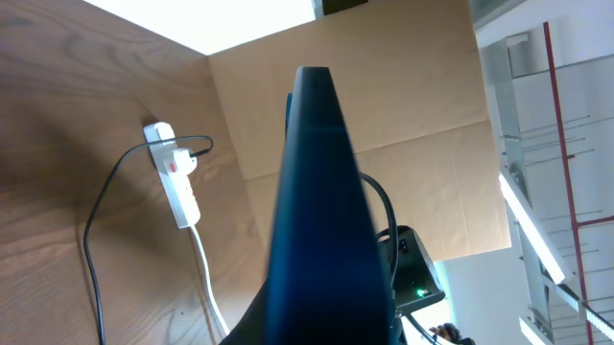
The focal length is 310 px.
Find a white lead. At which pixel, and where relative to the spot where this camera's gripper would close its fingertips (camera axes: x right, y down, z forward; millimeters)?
[207,278], offset (-209, 185, 547)

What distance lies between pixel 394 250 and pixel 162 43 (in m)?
0.718

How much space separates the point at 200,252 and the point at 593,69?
11.263 ft

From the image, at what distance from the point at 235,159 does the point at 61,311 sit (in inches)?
26.78

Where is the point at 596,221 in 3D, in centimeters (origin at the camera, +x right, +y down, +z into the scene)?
(263.6, 45.1, 283.4)

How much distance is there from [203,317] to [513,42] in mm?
3203

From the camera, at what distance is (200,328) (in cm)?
59.4

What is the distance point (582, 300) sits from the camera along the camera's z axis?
2.768 metres

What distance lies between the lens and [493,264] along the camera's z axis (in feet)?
11.322

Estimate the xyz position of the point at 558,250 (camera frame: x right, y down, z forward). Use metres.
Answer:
(2.378, 0.742, 2.939)

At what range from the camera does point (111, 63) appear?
528 mm

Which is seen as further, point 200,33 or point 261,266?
point 261,266

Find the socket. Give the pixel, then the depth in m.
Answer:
[175,177], 0.586 m

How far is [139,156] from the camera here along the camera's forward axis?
0.541 metres

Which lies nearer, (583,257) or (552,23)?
(552,23)

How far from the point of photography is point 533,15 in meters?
2.339

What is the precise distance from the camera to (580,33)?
8.399 ft

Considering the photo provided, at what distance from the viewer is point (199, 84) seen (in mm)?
859

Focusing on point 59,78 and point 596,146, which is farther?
point 596,146
